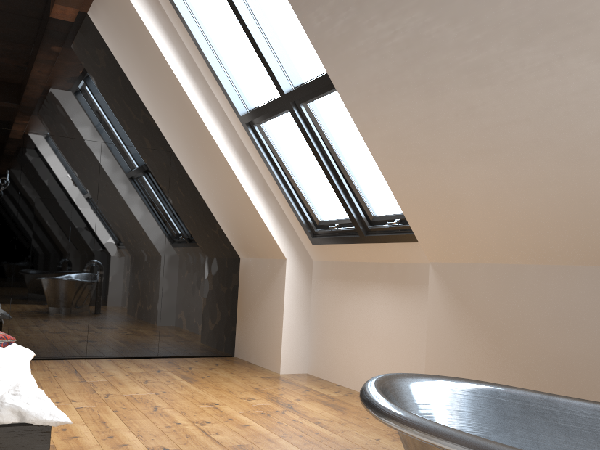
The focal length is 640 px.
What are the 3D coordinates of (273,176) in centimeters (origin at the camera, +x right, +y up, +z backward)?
(-22, 41, -536)

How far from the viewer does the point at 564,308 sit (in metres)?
2.96

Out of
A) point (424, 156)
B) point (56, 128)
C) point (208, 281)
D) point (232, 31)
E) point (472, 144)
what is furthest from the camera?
point (208, 281)

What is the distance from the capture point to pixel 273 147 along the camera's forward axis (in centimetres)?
526

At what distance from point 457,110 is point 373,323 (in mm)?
2260

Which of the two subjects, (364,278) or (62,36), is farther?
(62,36)

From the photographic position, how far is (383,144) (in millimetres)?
3564

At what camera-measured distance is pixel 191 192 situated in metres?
6.41

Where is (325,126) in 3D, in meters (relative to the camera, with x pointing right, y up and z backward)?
(0.18, 0.68, -4.47)

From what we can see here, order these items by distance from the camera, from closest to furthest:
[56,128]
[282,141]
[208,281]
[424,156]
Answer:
[424,156], [282,141], [56,128], [208,281]

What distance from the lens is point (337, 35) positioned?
3.34m

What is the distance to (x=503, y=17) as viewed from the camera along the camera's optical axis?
2483 millimetres

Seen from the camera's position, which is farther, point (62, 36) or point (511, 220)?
point (62, 36)

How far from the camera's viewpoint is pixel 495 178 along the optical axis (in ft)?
9.90

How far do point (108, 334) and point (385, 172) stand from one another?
3492mm

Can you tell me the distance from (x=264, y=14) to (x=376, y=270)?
1995 millimetres

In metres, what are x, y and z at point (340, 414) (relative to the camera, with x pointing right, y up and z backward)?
(0.26, -1.22, -4.10)

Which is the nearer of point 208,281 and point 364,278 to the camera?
point 364,278

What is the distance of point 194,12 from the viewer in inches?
197

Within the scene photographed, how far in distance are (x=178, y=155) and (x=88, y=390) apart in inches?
102

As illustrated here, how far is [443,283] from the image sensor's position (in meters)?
3.74

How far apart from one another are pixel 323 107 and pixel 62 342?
3293 millimetres

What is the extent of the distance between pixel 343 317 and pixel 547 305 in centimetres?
235
